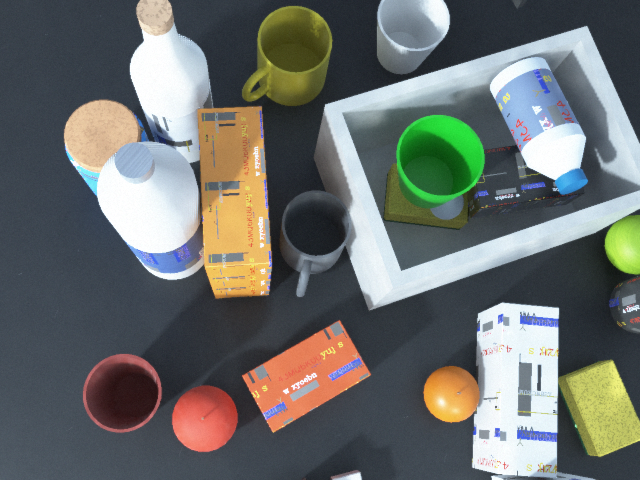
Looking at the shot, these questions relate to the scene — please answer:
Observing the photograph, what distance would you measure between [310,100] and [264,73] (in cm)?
9.7

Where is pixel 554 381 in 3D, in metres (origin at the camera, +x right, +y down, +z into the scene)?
(0.248, 0.150, 0.830)

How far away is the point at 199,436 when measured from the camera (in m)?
0.826

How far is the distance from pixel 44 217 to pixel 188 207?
0.306 m

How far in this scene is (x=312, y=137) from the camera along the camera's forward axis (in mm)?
973

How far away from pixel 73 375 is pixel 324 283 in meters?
0.306

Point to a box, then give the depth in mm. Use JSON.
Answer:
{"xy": [234, 201], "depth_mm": 739}

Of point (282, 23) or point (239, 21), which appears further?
point (239, 21)

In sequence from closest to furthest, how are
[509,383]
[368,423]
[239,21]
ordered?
[509,383] → [368,423] → [239,21]

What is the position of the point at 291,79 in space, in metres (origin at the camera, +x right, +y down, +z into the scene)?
(-0.033, -0.185, 0.902)

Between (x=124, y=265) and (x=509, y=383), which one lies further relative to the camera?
(x=124, y=265)

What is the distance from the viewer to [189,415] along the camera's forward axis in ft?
2.716

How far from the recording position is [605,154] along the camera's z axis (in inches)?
34.05

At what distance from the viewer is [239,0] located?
1.005 m

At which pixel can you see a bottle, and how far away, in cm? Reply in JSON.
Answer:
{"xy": [170, 79], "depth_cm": 74.6}

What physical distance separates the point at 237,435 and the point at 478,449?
272mm

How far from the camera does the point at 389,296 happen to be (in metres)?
0.842

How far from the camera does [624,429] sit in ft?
2.910

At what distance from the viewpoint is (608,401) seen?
2.928ft
